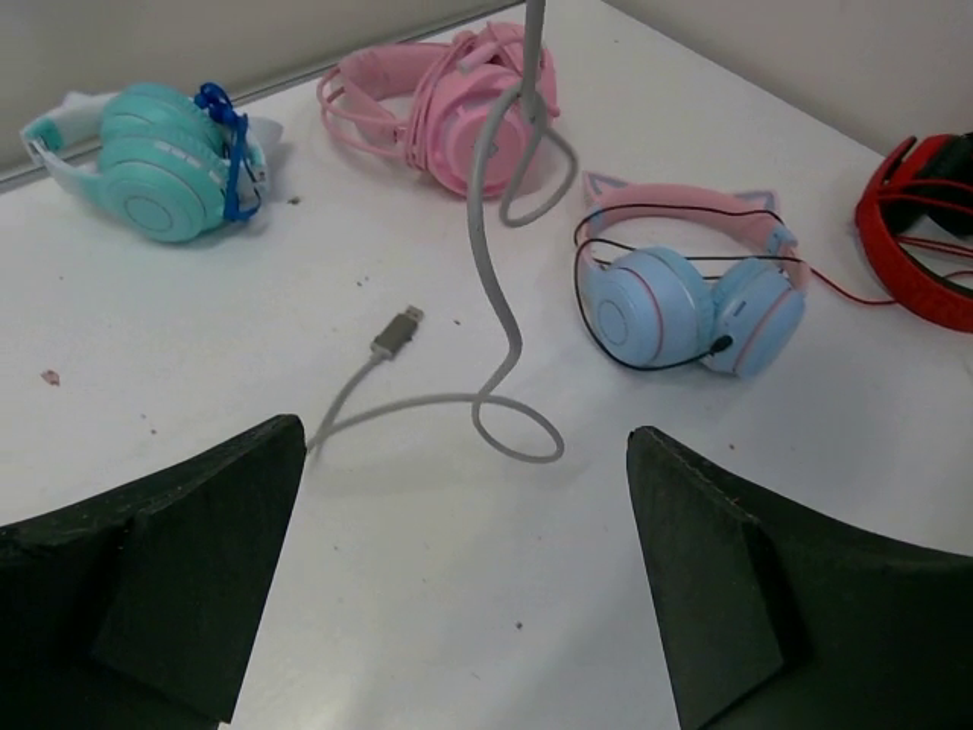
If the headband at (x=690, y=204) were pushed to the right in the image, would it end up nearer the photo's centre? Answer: no
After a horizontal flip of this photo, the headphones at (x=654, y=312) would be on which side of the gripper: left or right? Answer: left
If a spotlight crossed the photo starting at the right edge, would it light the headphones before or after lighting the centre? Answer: before
